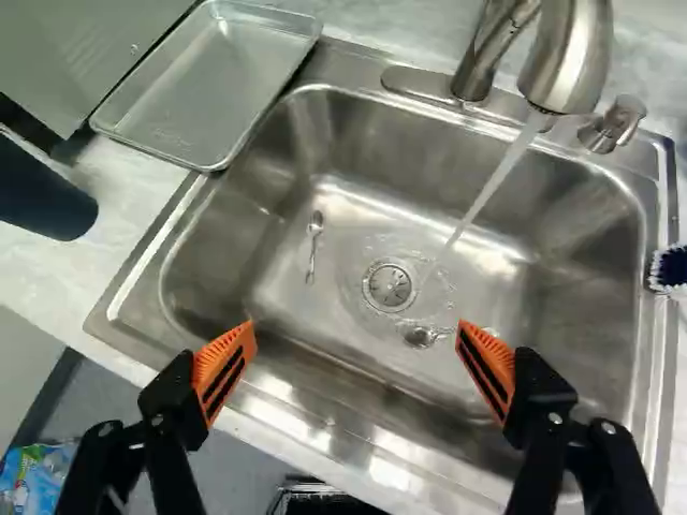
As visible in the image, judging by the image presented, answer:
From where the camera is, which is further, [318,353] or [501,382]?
[318,353]

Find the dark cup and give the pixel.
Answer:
(43, 192)

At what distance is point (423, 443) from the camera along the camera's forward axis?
0.814ft

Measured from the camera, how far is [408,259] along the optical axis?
0.514 meters

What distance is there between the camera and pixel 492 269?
49.1 centimetres

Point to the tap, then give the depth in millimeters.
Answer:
(569,65), 144 millimeters

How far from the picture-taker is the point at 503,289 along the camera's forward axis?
479 millimetres

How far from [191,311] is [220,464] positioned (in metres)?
0.957

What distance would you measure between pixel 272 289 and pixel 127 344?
0.244 metres

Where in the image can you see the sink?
(355, 231)

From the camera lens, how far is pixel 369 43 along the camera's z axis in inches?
16.15

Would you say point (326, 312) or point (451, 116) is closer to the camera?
point (451, 116)

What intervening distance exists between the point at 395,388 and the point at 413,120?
439 mm

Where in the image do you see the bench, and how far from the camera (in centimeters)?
(123, 231), 32.3 centimeters

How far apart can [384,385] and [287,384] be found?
0.779ft

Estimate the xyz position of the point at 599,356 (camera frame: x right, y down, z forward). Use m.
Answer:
(0.293, 0.106, 0.295)

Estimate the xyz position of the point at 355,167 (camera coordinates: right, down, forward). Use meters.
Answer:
(0.006, -0.197, 0.502)

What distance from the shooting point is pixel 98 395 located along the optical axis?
1038 mm

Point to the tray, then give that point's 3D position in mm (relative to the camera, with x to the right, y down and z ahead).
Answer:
(215, 86), at (-215, -285, 395)

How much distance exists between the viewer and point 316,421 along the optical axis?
0.838 feet

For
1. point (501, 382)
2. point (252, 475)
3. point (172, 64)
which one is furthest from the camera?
point (252, 475)

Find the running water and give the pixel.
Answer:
(490, 192)

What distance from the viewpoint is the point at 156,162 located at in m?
0.353
